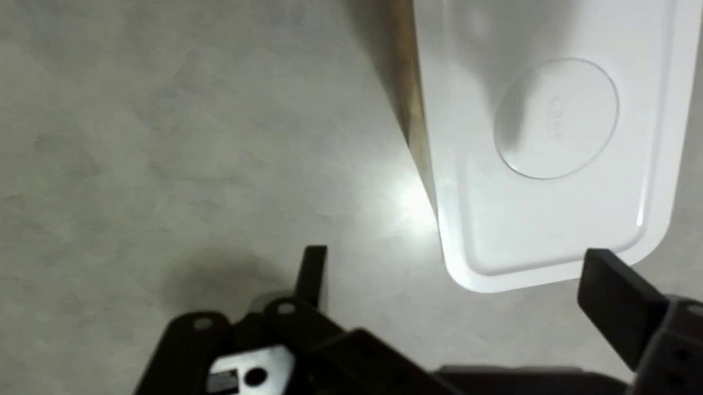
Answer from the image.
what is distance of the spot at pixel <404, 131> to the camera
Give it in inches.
The spot at pixel <404, 131> sits about 14.1 inches away.

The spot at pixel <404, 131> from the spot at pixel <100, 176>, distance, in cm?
Close to 23.4 centimeters.

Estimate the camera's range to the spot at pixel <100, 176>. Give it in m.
Maybe 0.368 meters.

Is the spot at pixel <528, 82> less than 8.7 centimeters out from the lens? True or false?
false

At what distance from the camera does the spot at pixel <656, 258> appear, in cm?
The spot at pixel <656, 258> sits about 41.3 centimeters away.

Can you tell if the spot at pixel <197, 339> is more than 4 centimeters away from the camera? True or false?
true

